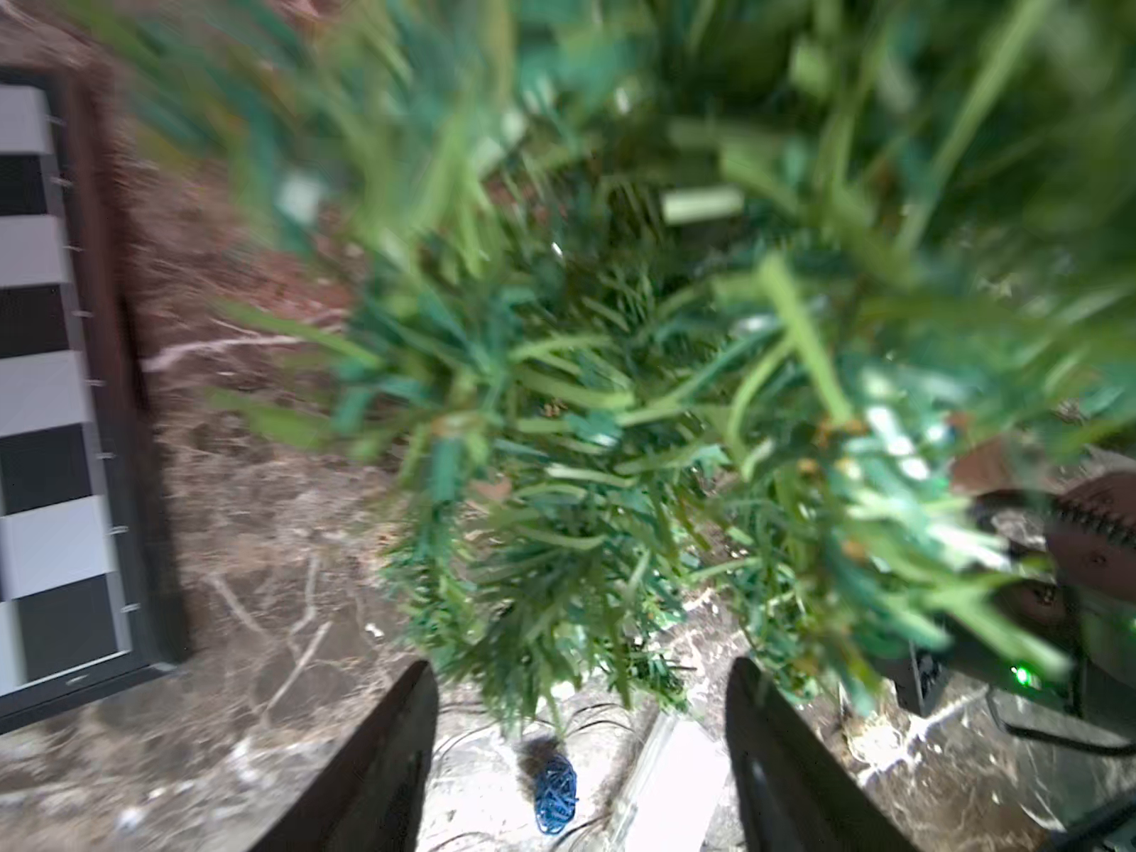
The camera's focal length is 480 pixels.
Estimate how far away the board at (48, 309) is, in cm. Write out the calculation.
Real span ≈ 27.7 cm
Edges: (48, 76), (48, 713)
Apparent span = 713 - 76 = 637 px
Distance = focal length · real span / apparent span = 480 · 27.7 / 637 = 20.9 cm
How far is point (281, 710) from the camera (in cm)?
23.7
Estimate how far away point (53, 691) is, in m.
0.191
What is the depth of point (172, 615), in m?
0.221
